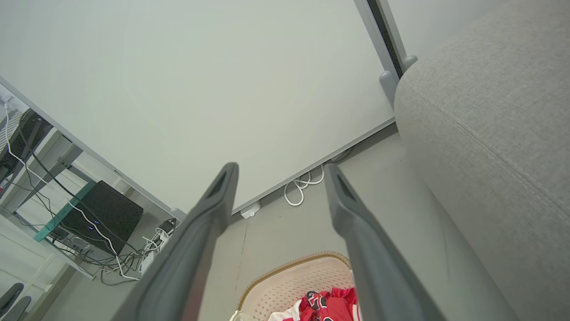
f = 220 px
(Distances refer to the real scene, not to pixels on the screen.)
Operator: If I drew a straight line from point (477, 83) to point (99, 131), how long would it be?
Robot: Roughly 972 mm
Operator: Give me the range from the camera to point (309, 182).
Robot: Roughly 880 mm
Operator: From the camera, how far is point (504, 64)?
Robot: Roughly 243 mm
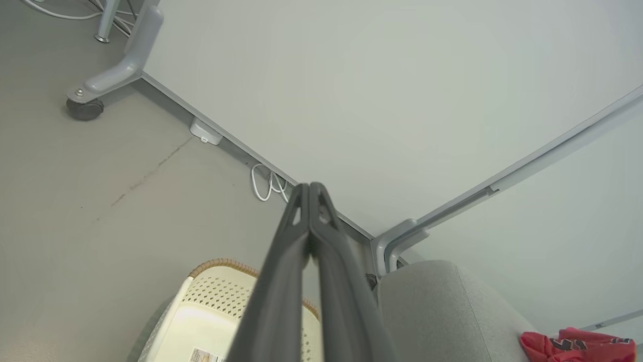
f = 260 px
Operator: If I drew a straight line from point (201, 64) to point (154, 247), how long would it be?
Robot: Roughly 442 mm
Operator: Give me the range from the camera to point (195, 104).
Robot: Roughly 688 mm
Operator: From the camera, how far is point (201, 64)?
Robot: Roughly 622 mm
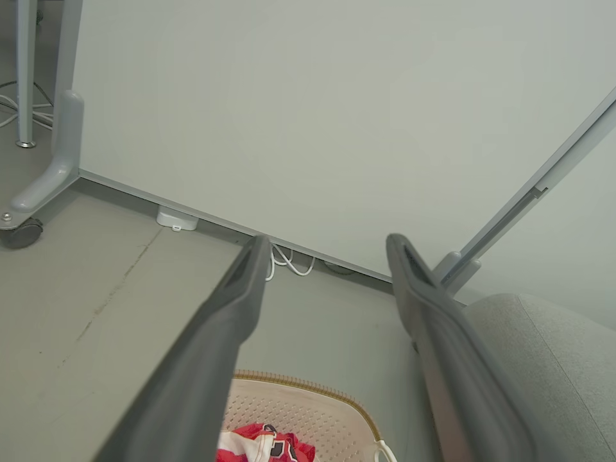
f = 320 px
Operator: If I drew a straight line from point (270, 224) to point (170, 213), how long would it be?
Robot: Roughly 239 mm
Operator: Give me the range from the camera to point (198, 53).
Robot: Roughly 559 mm
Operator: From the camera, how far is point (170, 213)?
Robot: Roughly 779 mm
